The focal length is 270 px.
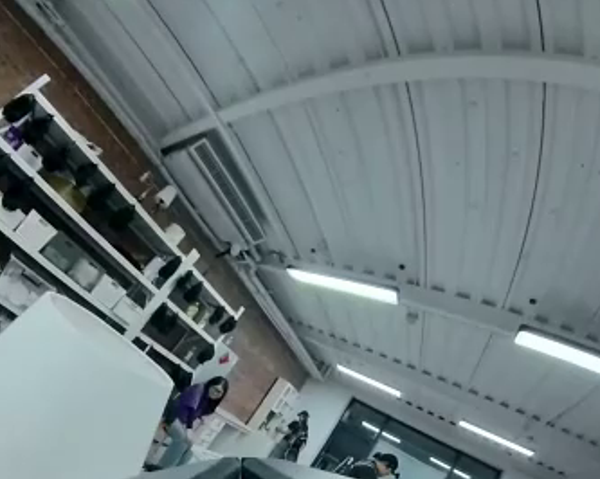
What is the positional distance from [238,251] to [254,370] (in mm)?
2523

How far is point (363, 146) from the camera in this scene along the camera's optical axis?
2105 mm

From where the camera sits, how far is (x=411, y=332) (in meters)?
3.360

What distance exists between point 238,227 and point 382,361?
123.05 inches

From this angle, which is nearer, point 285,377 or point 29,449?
point 29,449

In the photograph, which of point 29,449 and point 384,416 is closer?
point 29,449

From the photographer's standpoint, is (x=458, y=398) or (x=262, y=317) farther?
(x=262, y=317)

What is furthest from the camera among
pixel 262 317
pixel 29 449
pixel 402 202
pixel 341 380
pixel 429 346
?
pixel 341 380

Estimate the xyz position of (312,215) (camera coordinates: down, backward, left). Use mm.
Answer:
(-251, -2937, -130)

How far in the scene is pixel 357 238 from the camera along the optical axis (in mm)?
2813

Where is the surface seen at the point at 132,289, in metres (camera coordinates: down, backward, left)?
(0.464, -2.612, 1.830)

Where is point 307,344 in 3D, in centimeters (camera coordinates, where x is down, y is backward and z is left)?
(207.9, -522.3, -19.7)

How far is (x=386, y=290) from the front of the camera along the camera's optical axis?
2.455 meters

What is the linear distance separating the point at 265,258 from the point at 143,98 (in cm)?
249.8

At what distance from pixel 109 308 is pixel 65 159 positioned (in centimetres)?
129.6

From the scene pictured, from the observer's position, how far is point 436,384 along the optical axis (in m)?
3.654

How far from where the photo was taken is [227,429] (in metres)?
3.652

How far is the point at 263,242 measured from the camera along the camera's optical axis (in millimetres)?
3666

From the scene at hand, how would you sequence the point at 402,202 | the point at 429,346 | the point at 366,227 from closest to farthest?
the point at 402,202, the point at 366,227, the point at 429,346

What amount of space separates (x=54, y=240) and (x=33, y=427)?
226.8 centimetres

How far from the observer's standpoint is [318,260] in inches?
135.63

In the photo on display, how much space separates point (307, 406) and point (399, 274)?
392.7 centimetres

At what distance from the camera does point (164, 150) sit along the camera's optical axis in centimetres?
297.4
